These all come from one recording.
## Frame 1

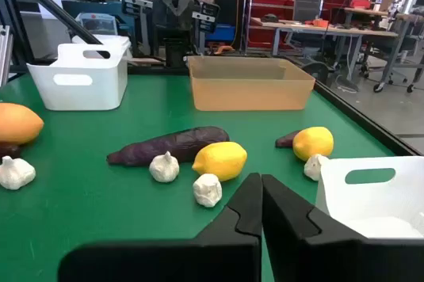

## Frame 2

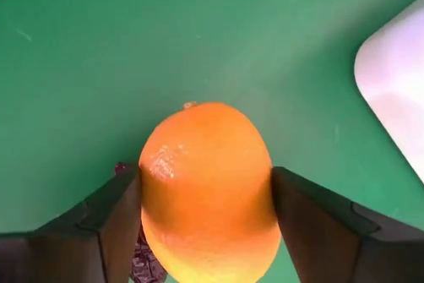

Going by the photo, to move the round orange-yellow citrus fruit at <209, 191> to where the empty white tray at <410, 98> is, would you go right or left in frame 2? right
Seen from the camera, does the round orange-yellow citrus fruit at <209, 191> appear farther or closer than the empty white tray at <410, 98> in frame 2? closer
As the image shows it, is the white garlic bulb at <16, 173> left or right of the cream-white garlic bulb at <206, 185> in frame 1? left
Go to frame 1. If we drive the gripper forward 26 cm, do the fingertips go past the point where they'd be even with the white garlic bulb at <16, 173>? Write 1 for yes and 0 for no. 1
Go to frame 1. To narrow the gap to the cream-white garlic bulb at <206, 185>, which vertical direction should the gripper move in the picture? down
